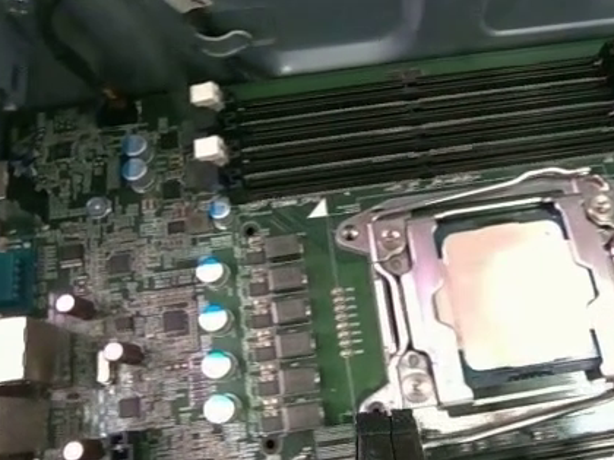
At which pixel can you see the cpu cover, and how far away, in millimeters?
(424, 292), 176 millimeters

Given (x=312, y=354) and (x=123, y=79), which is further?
(x=123, y=79)

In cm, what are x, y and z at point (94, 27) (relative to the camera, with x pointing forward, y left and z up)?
(17.6, 6.3, 6.1)

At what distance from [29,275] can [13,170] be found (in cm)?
3.4

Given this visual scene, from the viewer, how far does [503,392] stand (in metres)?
0.168

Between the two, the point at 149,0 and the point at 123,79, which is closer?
the point at 149,0

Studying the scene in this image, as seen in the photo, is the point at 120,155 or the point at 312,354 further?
the point at 120,155

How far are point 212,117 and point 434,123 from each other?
75mm

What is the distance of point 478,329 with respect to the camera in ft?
0.558

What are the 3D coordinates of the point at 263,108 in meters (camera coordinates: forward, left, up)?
(0.201, 0.015, 0.042)

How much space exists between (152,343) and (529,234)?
12.2 cm

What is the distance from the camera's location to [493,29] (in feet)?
0.652

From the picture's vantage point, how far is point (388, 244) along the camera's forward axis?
0.182 meters

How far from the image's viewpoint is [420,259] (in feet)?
0.587

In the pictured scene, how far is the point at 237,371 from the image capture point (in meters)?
0.179

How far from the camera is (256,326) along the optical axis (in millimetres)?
182

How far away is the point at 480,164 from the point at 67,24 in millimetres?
135

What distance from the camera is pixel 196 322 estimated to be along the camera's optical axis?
18.5 cm
